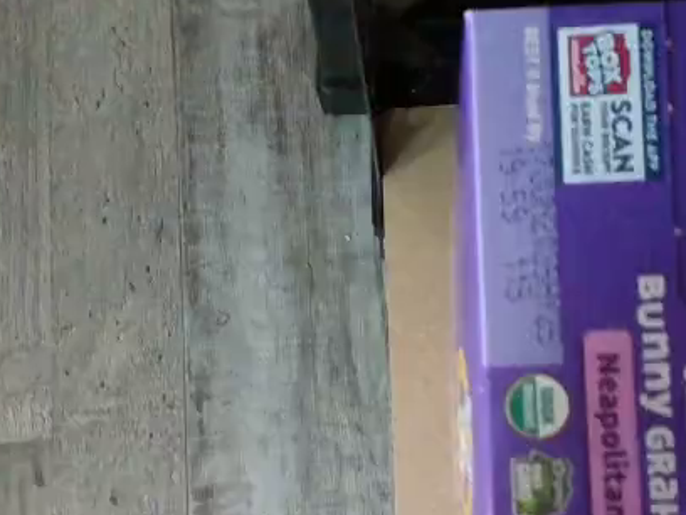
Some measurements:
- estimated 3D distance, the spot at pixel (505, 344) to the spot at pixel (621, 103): 4.1 centimetres
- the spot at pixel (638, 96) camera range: 15.8 centimetres
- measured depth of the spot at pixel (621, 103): 15.8 centimetres
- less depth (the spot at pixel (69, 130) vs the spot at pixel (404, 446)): The spot at pixel (404, 446)
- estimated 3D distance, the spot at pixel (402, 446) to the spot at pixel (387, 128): 11.4 centimetres
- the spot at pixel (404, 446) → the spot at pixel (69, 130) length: 21.2 centimetres
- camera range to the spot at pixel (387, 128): 37.0 centimetres
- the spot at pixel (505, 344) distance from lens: 15.5 centimetres
